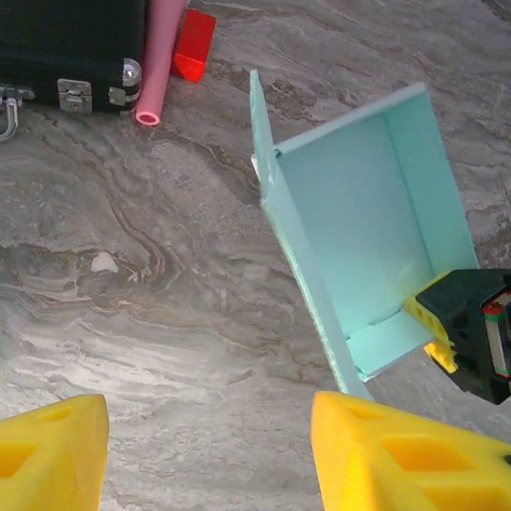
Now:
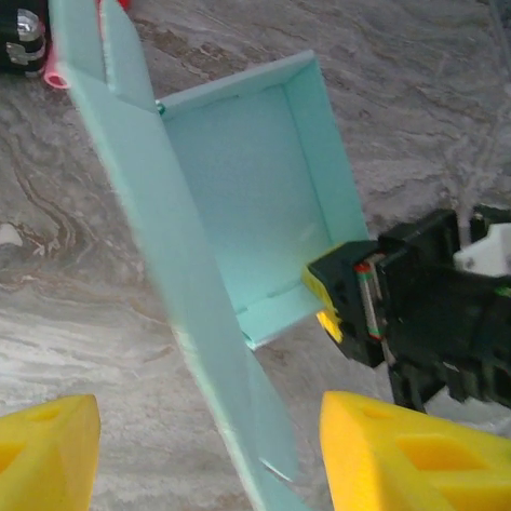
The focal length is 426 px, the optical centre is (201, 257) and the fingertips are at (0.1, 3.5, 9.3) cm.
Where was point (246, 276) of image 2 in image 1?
[348, 303]
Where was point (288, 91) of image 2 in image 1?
[392, 127]
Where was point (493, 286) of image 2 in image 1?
out of view
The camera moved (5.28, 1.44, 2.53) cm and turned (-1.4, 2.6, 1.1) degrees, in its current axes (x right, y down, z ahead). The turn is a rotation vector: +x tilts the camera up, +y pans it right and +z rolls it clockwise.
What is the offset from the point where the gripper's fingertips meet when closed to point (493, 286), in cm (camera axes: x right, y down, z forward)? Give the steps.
Same point in image 1: out of view, so can't triangulate
Estimated depth ~ 18.9 cm
Right of the camera = (x - centre x) * depth / focal length = (493 - 201) * 18.9 / 426 = 13.0 cm
Down from the camera = (y - centre y) * depth / focal length = (286 - 257) * 18.9 / 426 = 1.3 cm
From the fingertips = (right, down, depth) - fingertips = (13.0, 1.3, 18.9) - (0.1, 3.5, 9.3) = (12.9, -2.2, 9.6) cm
Between the fingers? no
